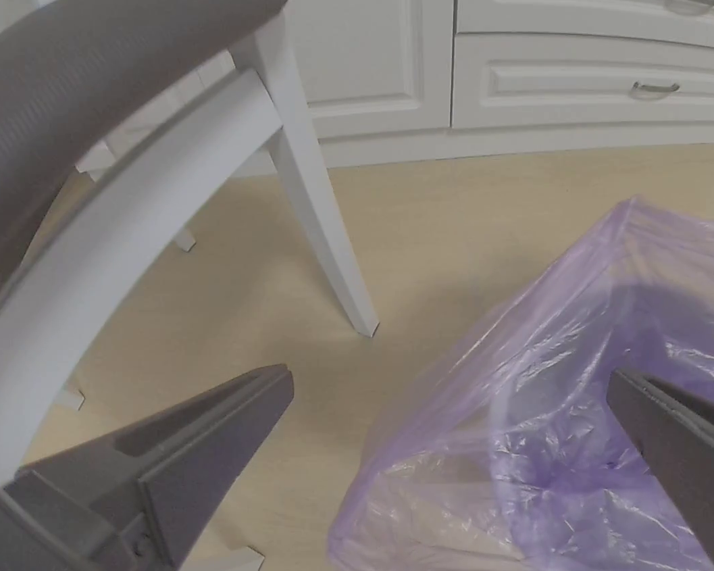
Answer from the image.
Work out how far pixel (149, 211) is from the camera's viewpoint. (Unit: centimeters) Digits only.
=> 14.6
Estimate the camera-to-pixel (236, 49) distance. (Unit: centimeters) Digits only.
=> 15.5
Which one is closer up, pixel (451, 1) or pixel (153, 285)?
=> pixel (451, 1)
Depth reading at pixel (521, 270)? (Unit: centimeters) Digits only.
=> 49.5
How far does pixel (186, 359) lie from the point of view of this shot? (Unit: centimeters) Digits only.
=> 53.2
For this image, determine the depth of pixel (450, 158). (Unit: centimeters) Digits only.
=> 62.7
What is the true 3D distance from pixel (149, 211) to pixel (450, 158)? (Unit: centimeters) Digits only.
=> 59.1
